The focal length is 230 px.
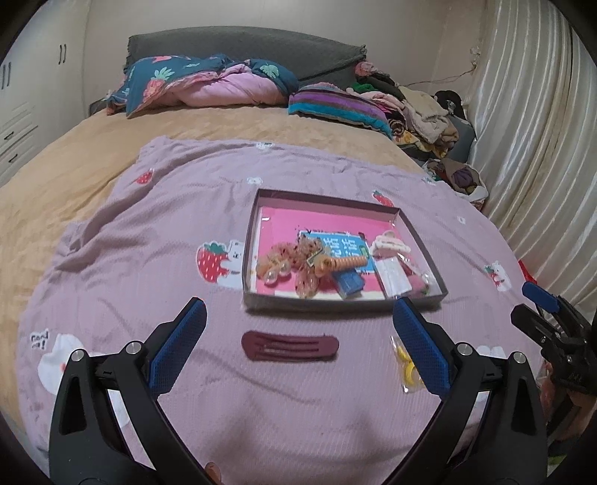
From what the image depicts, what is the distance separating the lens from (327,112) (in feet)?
3.539

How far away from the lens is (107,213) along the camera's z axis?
291 millimetres

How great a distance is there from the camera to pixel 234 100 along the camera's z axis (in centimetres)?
103.9

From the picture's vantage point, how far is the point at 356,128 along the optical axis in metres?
1.118

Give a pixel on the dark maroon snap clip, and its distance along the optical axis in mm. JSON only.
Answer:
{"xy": [290, 345], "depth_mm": 235}

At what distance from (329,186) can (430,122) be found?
1533 mm

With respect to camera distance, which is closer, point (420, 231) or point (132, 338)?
point (132, 338)

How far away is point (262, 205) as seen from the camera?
426mm

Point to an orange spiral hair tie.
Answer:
[341, 263]

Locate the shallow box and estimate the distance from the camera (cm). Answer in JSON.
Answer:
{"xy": [416, 241], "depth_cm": 39.8}

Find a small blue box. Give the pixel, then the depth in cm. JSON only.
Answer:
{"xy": [349, 282], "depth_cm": 29.6}

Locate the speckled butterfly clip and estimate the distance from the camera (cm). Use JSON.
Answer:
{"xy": [304, 261], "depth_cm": 30.9}

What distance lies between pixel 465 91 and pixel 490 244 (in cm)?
186.8

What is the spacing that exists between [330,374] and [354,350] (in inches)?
1.73

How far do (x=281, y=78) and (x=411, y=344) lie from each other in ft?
4.446

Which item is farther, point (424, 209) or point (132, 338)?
point (424, 209)

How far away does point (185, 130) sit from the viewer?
72.0cm

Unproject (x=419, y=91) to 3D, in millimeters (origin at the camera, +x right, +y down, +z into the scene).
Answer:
(1119, -1341, 1579)

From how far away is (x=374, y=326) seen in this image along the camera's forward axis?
0.278m

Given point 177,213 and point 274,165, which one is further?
point 274,165

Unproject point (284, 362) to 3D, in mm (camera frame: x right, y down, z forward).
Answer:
(-15, 137, 227)

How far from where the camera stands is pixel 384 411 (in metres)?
0.193

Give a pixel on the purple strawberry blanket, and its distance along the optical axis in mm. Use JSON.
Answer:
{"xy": [149, 243], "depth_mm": 300}
